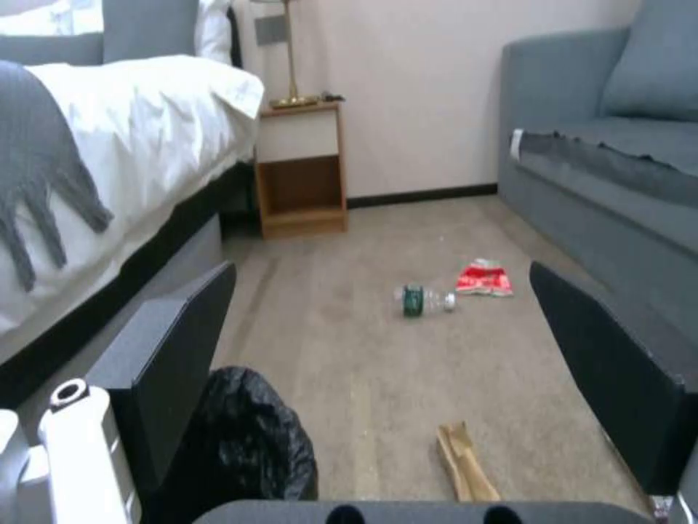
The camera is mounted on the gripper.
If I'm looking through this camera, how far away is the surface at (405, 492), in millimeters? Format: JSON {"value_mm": 581}
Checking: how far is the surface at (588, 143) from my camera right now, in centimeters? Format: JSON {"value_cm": 105.5}
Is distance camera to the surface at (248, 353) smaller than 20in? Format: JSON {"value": false}
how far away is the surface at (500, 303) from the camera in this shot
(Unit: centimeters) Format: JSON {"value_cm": 102.7}
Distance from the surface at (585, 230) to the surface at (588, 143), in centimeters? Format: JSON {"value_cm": 19.6}
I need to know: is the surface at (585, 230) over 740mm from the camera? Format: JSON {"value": true}
